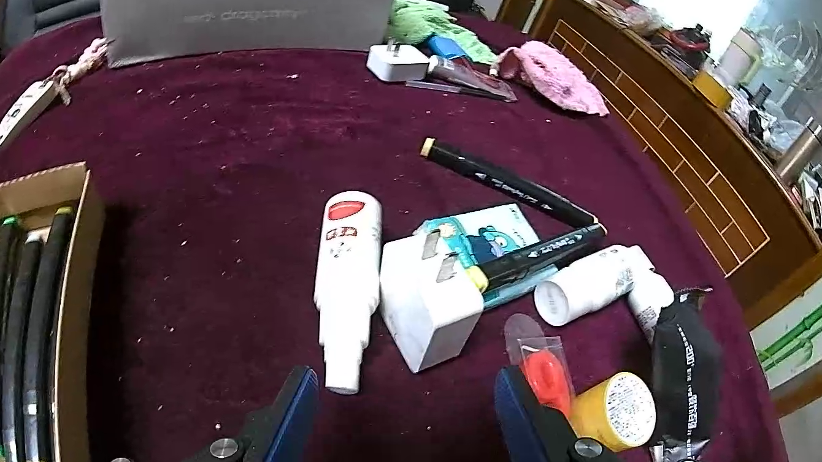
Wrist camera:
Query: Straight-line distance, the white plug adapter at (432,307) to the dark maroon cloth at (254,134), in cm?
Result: 18.5cm
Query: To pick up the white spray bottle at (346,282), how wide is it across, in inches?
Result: 1.2in
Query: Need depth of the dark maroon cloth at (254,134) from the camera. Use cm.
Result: 23.2cm
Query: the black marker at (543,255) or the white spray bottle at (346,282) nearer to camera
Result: the white spray bottle
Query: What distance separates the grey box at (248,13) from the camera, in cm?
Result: 25.4cm
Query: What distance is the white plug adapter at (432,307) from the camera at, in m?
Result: 0.137m
